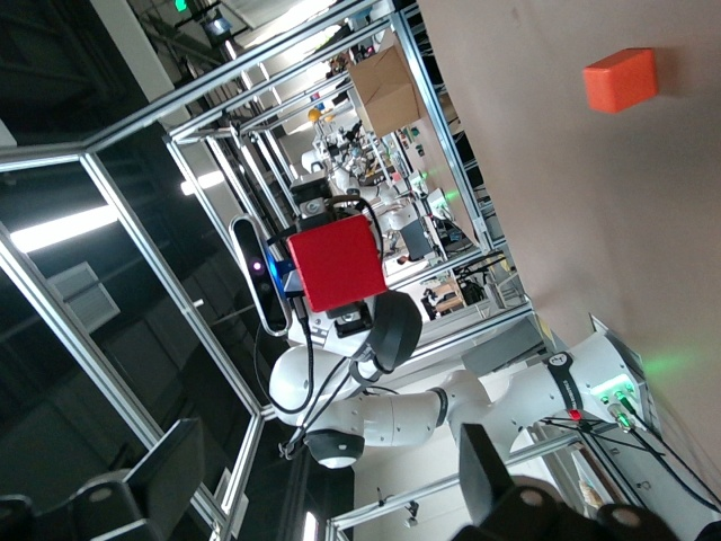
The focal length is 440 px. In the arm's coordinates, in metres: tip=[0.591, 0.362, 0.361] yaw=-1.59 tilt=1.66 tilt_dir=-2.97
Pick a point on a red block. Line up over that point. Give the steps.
Red block: at (332, 263)
Spot straight below the gripper: right of the image
Offset right in the image ≈ -0.022 m
Offset up in the image ≈ -0.140 m
Image right, in the arm's axes = (cos(yaw), sin(yaw)) = (cos(-1.59), sin(-1.59)) = (-0.019, -1.000)
Image up, in the arm's axes = (-sin(yaw), cos(yaw)) = (1.000, -0.019)
Move = offset right × image right + offset up × image up = -0.022 × (-0.019, -1.000) + (-0.140) × (1.000, -0.019) = (-0.140, 0.025) m
New position = tip + move = (0.591, 0.362) + (-0.140, 0.025) = (0.451, 0.387) m
Distance to move = √((-0.140)² + 0.025²) = 0.142 m
Already lined up (within 0.02 m)? 0.142 ≥ 0.02, so no
